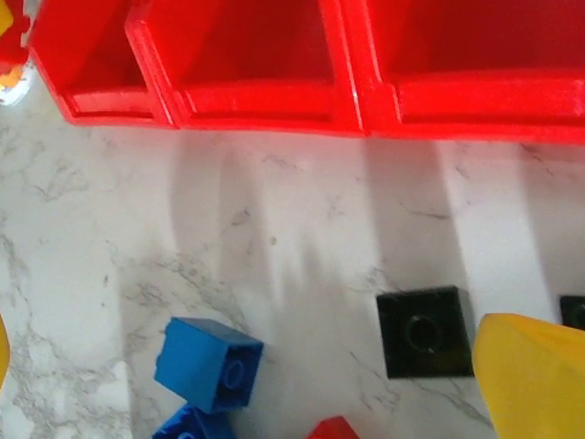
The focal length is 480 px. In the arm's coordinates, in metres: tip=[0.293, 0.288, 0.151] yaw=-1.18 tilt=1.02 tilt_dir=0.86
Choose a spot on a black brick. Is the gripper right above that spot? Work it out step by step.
Black brick: at (424, 331)
Spot straight below the gripper: (422, 354)
Error right in the image ≈ 0.001 m
Error up in the image ≈ 0.008 m
Image right, in the arm's axes = (cos(yaw), sin(yaw)) = (cos(-1.18), sin(-1.18)) = (0.381, -0.925)
Image up, in the arm's axes = (-sin(yaw), cos(yaw)) = (0.925, 0.381)
Move = error right · image right + error up · image up = 0.001 · (0.381, -0.925) + 0.008 · (0.925, 0.381) = (0.008, 0.002) m
Goal = tip + move = (0.293, 0.288) + (0.008, 0.002) = (0.301, 0.290) m
Length of the move = √(0.008² + 0.002²) = 0.008 m
Lined up (within 0.02 m)? 0.008 < 0.02, so yes
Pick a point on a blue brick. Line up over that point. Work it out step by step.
Blue brick: at (208, 360)
Spot straight below the gripper: (422, 354)
Error right in the image ≈ -0.096 m
Error up in the image ≈ -0.002 m
Image right, in the arm's axes = (cos(yaw), sin(yaw)) = (cos(-1.18), sin(-1.18)) = (0.381, -0.925)
Image up, in the arm's axes = (-sin(yaw), cos(yaw)) = (0.925, 0.381)
Move = error right · image right + error up · image up = -0.096 · (0.381, -0.925) + (-0.002) · (0.925, 0.381) = (-0.038, 0.088) m
Goal = tip + move = (0.293, 0.288) + (-0.038, 0.088) = (0.255, 0.376) m
Length of the move = √((-0.038)² + 0.088²) = 0.096 m
Lined up before moving (within 0.02 m)? 0.096 ≥ 0.02, so no
